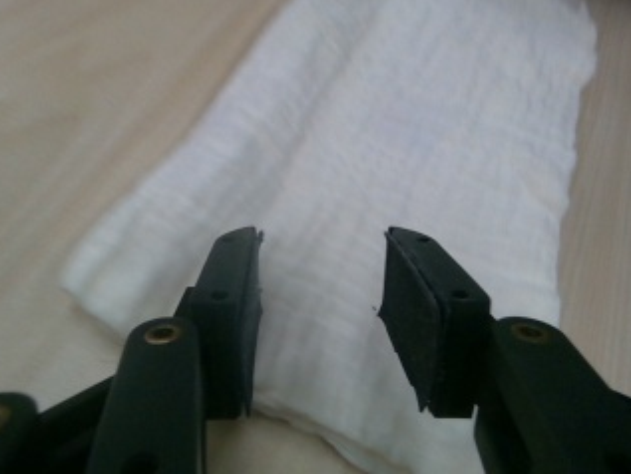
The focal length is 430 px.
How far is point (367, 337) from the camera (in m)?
0.14
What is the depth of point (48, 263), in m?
0.13
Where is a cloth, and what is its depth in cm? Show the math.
Position in the image: (391, 118)
Edges: (220, 93), (554, 280)
Size in pixels = sqrt((554 - 220)^2 + (280 - 93)^2) = 383 px
Physical size ≈ 15.4 cm
Depth = focal length * physical size / size in pixels = 430 * 15.4 / 383 = 17.3 cm
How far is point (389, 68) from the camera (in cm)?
20.8
